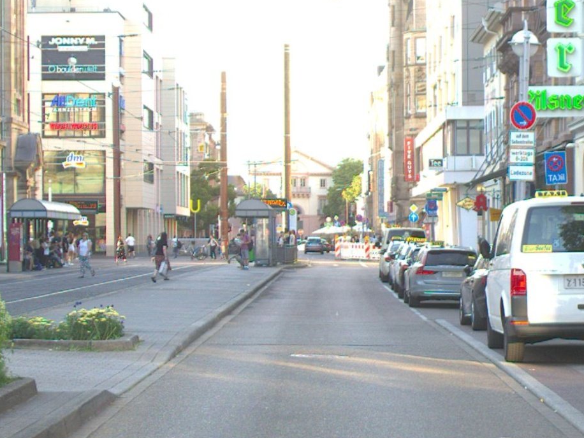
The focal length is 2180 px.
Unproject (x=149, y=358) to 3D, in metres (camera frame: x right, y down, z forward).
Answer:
(-1.67, 1.62, 25.65)

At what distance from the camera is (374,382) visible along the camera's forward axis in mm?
22257

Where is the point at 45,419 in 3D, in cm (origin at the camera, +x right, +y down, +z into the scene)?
(-179, 145, 1590)

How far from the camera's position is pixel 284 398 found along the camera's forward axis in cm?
1999

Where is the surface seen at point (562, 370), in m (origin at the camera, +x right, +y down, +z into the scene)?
(2.96, 1.65, 23.82)

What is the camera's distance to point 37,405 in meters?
17.0

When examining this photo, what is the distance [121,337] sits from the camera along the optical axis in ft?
91.3

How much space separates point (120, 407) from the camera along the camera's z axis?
19.0 metres

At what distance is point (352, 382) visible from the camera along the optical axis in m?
21.9

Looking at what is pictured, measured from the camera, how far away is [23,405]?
1684 centimetres

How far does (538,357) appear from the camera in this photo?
85.7 feet

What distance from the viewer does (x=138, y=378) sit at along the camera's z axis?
73.4 ft
